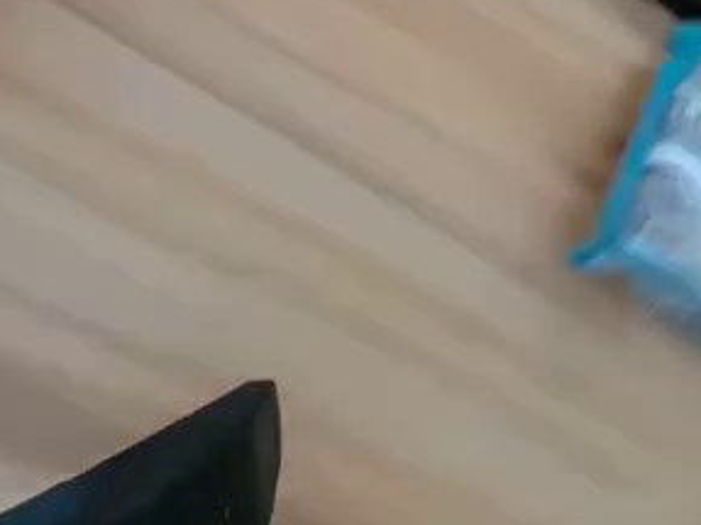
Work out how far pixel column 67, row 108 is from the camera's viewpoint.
0.30m
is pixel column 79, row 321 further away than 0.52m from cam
no
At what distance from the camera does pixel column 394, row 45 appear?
0.31m
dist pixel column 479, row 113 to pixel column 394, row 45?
0.04m
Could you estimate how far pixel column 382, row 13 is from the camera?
0.32m
